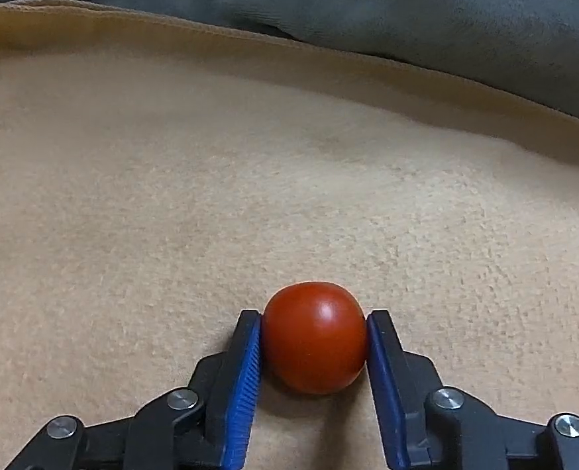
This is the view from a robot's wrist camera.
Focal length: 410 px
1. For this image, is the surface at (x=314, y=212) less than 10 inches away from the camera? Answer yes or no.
yes
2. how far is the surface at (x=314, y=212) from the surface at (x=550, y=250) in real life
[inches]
4.6 inches
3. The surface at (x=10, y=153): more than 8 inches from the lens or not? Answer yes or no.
no
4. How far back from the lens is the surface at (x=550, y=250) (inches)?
6.6 inches
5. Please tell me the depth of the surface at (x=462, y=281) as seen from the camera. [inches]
5.8 inches
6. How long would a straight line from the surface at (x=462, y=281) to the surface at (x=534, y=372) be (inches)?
1.9 inches
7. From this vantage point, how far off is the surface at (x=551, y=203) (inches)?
7.4 inches
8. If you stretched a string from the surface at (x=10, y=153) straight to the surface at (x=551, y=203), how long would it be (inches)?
10.3 inches
